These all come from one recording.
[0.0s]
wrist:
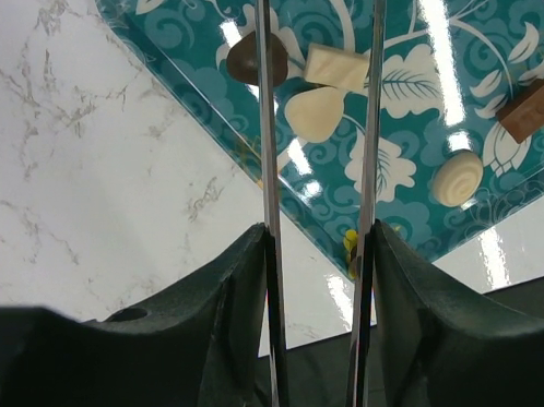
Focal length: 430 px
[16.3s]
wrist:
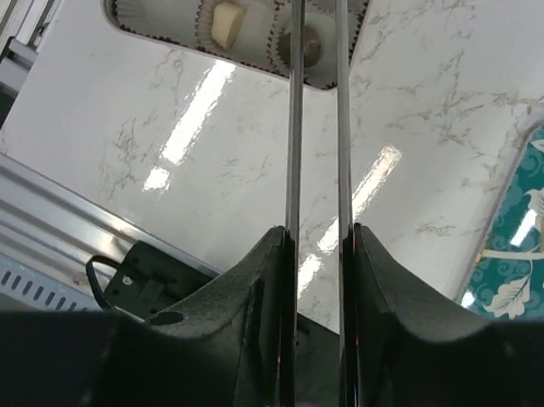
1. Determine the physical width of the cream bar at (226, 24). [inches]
0.8 inches
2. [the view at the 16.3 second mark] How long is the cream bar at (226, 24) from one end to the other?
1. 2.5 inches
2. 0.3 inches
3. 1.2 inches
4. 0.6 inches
3
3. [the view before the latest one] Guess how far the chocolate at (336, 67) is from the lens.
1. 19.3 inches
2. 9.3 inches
2
